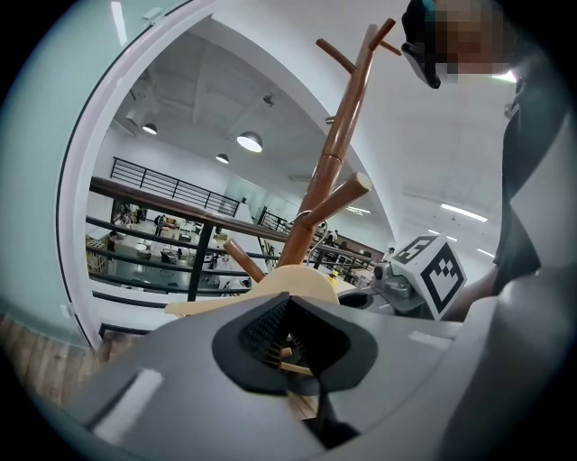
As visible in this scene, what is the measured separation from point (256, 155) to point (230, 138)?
142.8 cm

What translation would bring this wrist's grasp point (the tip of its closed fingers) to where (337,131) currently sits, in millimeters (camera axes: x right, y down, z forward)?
(56, -180, 41)

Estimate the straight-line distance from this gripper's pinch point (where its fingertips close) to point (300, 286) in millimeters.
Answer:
37

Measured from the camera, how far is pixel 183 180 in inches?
197.68

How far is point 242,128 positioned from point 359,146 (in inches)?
176.79

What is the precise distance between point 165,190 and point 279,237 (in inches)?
262.73

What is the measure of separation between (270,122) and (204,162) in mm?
3801

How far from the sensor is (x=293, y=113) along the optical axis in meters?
2.880

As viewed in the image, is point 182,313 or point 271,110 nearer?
point 182,313

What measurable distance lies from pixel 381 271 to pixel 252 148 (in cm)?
298.7

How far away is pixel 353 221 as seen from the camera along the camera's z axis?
276.04 inches

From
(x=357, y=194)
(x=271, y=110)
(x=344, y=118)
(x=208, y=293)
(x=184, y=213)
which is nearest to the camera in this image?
(x=357, y=194)

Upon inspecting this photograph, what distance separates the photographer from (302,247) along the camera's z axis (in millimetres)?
172

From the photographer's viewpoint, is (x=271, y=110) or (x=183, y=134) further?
(x=183, y=134)

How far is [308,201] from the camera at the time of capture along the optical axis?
16.6 cm

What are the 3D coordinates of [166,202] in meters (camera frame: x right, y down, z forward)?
(-0.722, -0.156, 0.638)

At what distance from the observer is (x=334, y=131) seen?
152 mm

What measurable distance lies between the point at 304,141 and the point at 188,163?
197.81 inches

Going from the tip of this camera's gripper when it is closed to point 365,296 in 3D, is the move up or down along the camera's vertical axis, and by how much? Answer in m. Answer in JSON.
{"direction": "down", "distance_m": 0.036}

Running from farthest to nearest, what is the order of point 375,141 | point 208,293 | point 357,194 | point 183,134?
point 183,134, point 375,141, point 208,293, point 357,194

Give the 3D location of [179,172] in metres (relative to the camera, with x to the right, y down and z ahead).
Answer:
(-4.772, -2.469, 4.801)

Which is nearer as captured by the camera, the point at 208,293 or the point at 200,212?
the point at 200,212

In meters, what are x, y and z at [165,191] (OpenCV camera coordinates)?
(-5.522, -1.669, 4.770)

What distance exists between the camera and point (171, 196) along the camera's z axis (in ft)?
16.351

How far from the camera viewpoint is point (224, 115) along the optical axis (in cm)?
353.5

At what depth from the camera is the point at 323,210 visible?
13.0 cm

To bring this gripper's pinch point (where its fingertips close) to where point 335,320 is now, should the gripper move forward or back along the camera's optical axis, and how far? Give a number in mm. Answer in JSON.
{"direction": "back", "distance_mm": 47}
